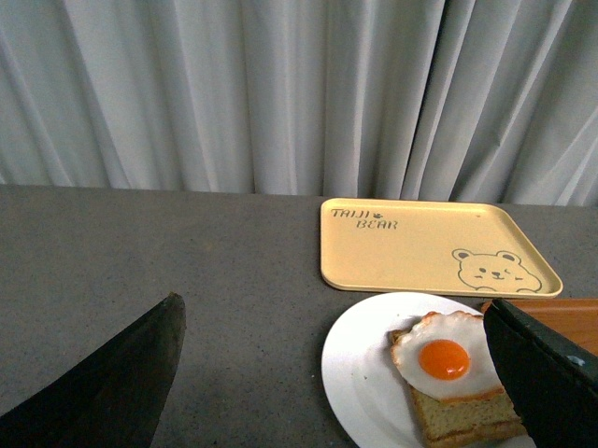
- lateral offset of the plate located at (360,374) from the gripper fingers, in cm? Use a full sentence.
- The left/right gap between the gripper fingers and the plate located at (360,374) measures 5.0 cm to the right.
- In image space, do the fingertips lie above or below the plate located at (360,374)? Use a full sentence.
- In the photo, the fingertips are above the plate located at (360,374).
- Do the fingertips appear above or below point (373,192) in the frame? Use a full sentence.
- The fingertips appear below point (373,192) in the frame.
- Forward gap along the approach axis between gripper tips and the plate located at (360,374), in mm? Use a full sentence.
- The plate located at (360,374) lies ahead of the gripper tips, along the gripper axis, by 162 mm.
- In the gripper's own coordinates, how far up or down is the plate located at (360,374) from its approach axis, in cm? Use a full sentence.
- The TCP, moving up or down in the gripper's frame to center on the plate located at (360,374), needs to go 23.1 cm down.
